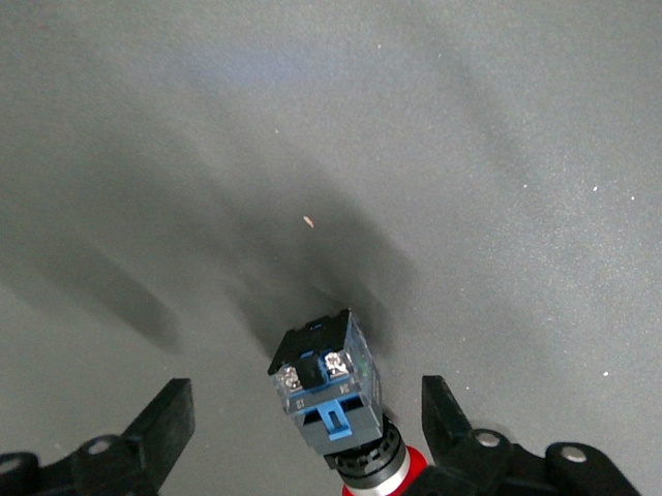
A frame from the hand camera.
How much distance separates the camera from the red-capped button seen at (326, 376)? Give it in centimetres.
13.8cm

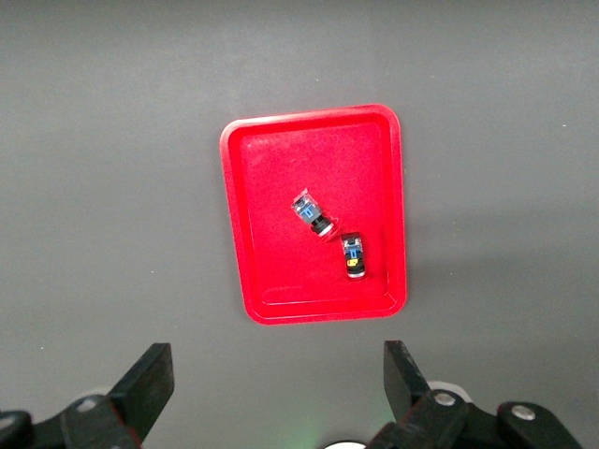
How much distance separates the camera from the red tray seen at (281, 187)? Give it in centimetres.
57.8cm

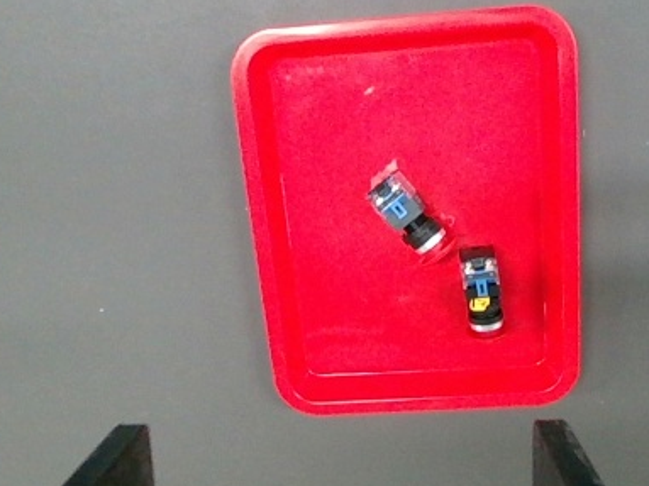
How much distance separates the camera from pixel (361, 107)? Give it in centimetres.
53.4cm

